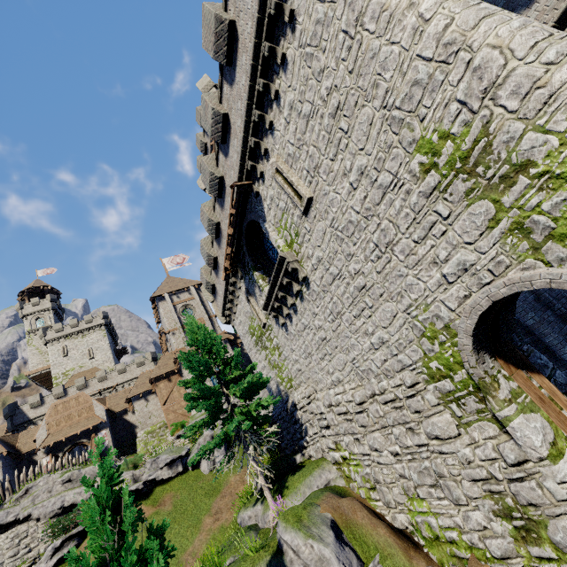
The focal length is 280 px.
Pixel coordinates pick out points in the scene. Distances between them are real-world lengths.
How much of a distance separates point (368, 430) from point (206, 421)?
7.17 m

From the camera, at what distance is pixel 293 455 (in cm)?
1456

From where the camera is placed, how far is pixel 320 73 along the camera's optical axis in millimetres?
7820

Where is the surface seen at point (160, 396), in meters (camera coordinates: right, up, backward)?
(-14.04, -12.92, -32.44)

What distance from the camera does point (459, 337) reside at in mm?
6426

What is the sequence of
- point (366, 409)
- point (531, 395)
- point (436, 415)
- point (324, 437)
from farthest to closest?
point (324, 437), point (366, 409), point (436, 415), point (531, 395)

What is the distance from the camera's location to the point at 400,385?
27.8 ft

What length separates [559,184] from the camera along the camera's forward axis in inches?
175

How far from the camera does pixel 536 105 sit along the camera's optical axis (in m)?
4.42

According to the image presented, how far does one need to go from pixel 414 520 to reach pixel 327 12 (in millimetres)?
14078

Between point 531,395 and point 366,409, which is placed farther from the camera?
point 366,409

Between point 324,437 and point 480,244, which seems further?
point 324,437

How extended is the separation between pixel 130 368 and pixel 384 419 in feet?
170

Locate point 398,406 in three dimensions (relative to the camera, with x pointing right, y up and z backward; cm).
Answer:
(345, -369, -852)

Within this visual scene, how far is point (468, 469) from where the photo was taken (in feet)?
22.6

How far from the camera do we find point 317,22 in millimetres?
7426

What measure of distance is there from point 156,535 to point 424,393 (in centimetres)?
688

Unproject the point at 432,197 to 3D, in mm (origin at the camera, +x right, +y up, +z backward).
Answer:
(3250, 1880, -6172)

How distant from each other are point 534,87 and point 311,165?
571 cm

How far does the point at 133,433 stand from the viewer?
1366 inches

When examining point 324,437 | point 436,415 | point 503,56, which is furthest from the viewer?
point 324,437

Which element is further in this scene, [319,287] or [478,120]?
[319,287]

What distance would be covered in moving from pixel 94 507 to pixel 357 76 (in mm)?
10414
